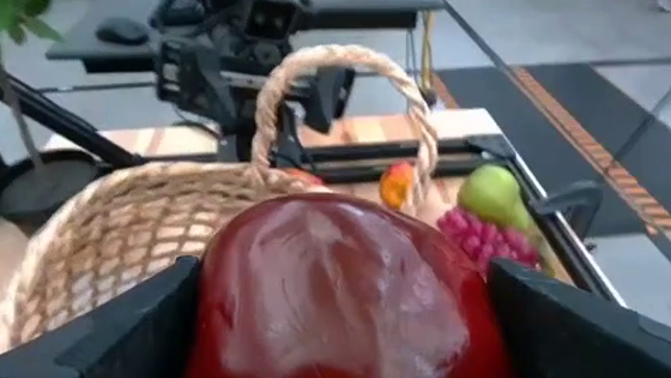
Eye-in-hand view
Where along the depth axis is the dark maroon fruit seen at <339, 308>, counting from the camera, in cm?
Its depth is about 7.9 cm.
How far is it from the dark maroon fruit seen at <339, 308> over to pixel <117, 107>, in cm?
Somewhere around 275.4 cm.
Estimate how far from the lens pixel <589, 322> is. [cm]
The depth is 7.5 cm.
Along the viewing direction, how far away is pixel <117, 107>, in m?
About 2.498 m.
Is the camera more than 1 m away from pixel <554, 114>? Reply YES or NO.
YES.
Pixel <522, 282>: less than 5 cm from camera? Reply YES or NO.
NO.
